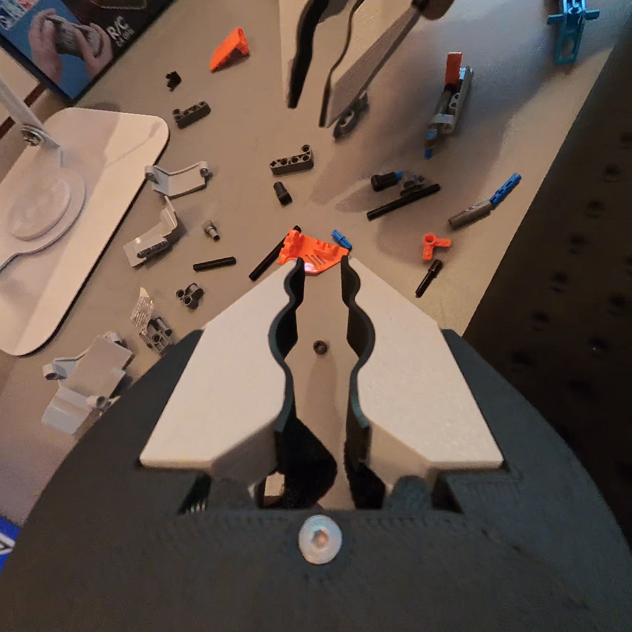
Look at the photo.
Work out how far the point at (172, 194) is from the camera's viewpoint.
Its depth is about 26.9 centimetres.

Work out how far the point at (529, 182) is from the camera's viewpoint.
Its depth is about 19.7 centimetres.

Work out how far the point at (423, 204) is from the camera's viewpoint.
Its depth is about 21.2 centimetres.

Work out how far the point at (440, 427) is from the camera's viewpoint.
Its depth is about 7.0 centimetres.

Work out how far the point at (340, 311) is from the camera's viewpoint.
Its depth is about 20.6 centimetres.

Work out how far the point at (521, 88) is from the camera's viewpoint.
Its depth is about 21.7 centimetres.

